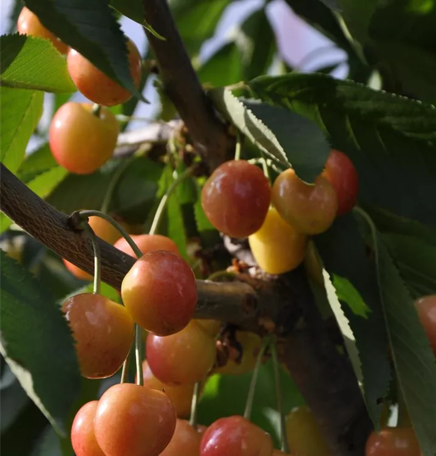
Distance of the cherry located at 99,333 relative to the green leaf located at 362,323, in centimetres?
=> Looks like 8.8 centimetres.
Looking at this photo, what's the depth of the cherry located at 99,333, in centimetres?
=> It's about 22.7 centimetres away.
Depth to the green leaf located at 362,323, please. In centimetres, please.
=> 27.3 centimetres, roughly.
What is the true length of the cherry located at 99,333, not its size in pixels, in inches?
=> It measures roughly 0.9 inches.
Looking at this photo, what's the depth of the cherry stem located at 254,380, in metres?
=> Close to 0.290 metres.
